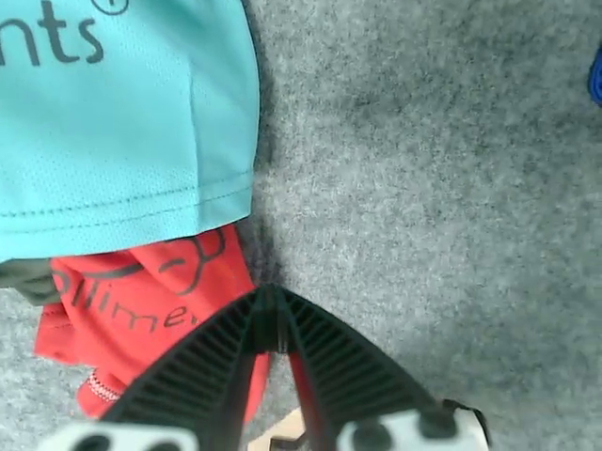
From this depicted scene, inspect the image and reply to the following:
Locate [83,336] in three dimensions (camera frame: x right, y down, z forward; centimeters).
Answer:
(-9.2, 4.7, 18.2)

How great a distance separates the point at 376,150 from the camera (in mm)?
201

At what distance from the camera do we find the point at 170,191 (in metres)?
0.14

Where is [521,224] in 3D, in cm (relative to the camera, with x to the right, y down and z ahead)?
(11.0, -0.1, 21.2)

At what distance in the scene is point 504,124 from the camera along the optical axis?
0.20m

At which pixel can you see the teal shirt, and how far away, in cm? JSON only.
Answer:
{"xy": [114, 123], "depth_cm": 13.2}

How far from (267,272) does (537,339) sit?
0.15 metres

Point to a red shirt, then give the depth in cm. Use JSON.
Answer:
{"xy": [151, 301], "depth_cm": 17.2}

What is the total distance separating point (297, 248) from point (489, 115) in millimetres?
110

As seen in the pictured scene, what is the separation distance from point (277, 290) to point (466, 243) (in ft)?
0.42

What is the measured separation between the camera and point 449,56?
0.19m

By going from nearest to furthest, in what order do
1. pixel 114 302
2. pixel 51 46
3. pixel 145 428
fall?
pixel 145 428 < pixel 51 46 < pixel 114 302

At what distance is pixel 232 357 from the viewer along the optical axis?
0.318 ft

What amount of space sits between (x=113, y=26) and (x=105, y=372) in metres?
0.17

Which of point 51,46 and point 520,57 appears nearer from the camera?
point 51,46

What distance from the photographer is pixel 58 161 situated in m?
0.12

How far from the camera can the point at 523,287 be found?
22.2cm

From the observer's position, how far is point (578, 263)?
0.715 ft

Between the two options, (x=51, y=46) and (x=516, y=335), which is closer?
(x=51, y=46)
